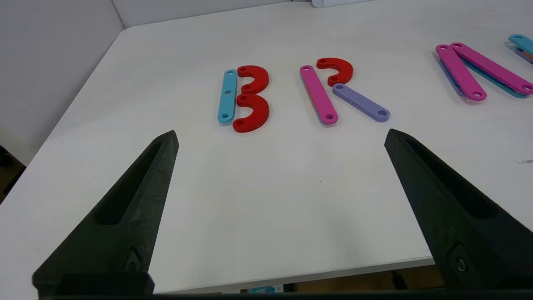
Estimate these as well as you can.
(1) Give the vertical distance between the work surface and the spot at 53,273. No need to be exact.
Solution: 164 millimeters
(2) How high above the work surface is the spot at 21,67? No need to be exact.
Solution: 77 millimeters
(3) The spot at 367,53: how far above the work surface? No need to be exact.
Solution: 0 millimeters
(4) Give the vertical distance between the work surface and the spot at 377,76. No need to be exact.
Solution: 0 millimeters
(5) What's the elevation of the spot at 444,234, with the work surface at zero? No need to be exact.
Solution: 135 millimeters
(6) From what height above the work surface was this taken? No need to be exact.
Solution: 222 millimeters
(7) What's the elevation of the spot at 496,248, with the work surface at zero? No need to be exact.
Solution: 150 millimeters
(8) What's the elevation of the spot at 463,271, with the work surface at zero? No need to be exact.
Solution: 135 millimeters
